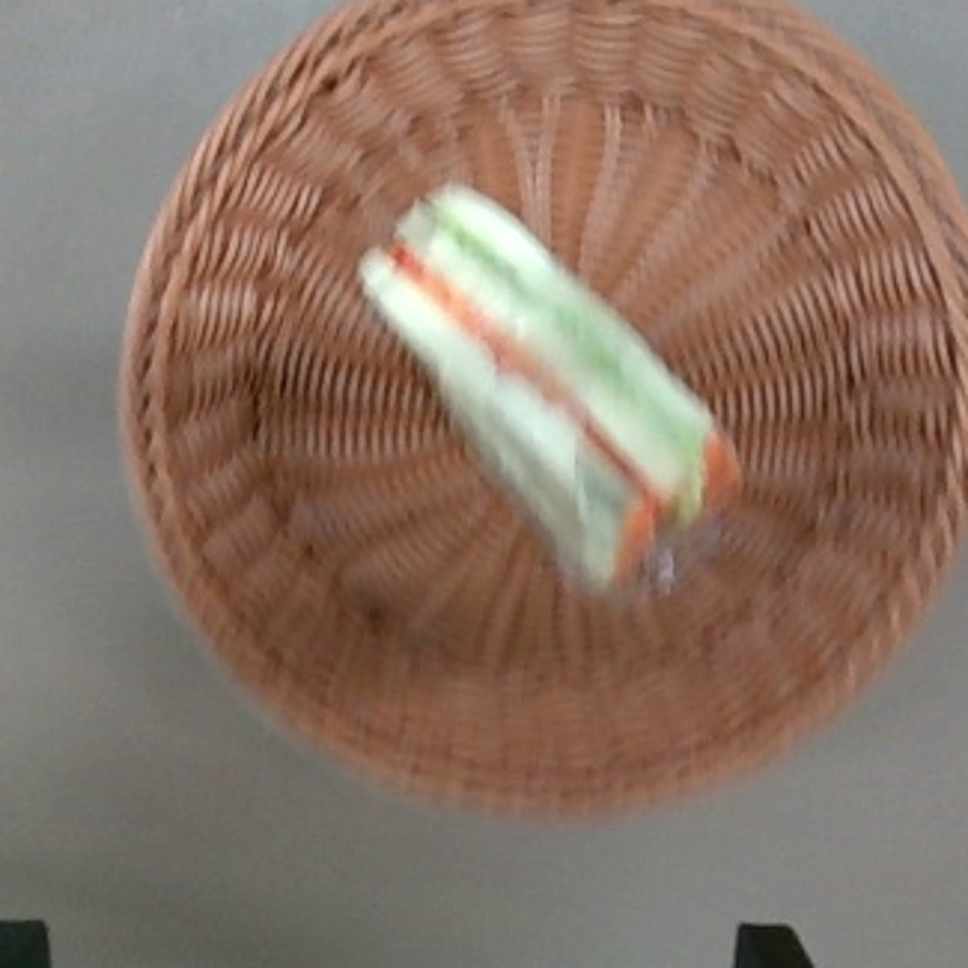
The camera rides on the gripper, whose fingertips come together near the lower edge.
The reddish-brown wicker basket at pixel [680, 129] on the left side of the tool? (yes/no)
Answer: no
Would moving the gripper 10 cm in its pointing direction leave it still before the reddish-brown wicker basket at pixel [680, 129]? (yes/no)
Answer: yes
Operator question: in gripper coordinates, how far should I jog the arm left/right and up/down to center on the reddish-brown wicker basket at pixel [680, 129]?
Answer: 8.0 cm right, 16.2 cm up
